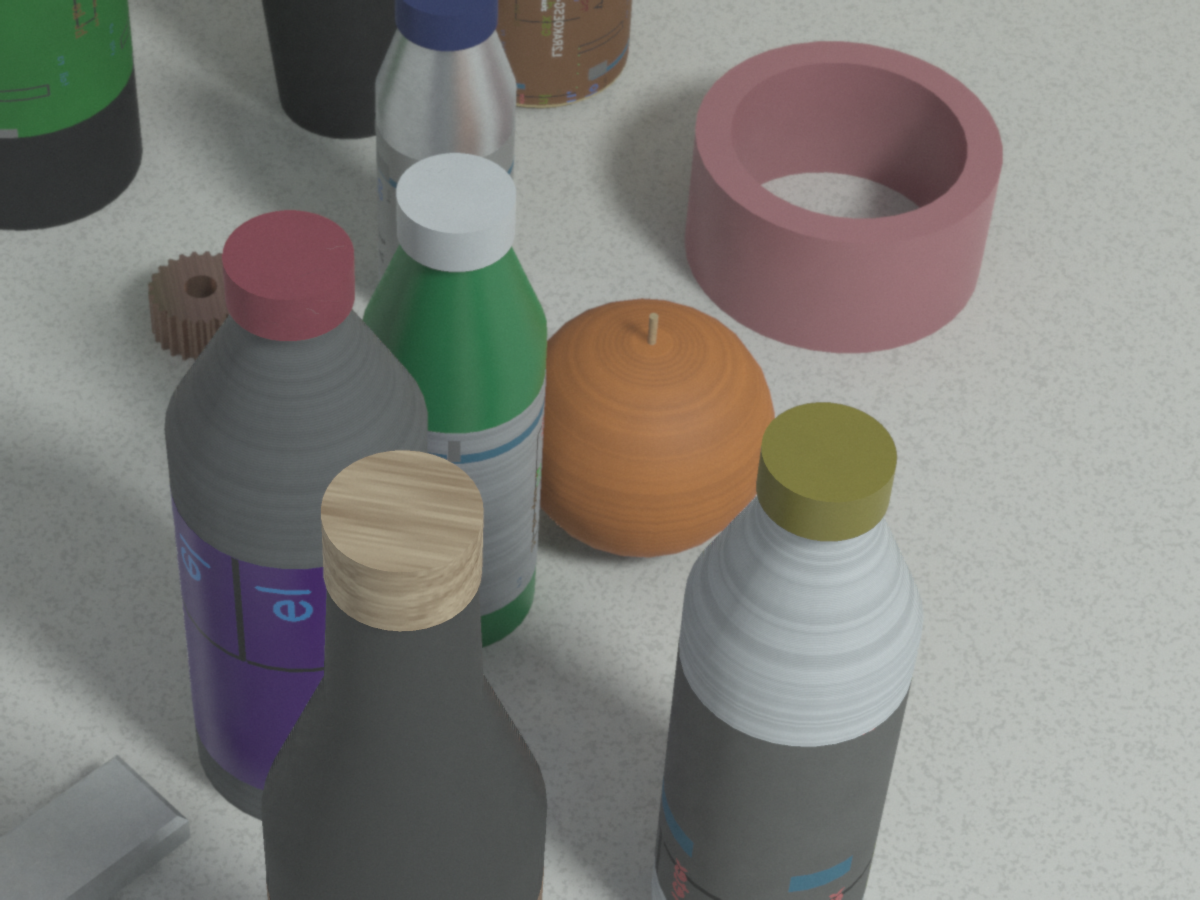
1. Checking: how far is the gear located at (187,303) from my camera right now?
The gear located at (187,303) sits 82.9 cm from the camera.
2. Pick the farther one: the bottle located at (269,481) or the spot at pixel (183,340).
Comparing the bottle located at (269,481) with the spot at pixel (183,340), the object at greater depth is the spot at pixel (183,340).
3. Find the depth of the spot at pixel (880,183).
The depth of the spot at pixel (880,183) is 90.9 cm.
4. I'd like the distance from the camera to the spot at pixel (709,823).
The spot at pixel (709,823) has a depth from the camera of 65.1 cm.
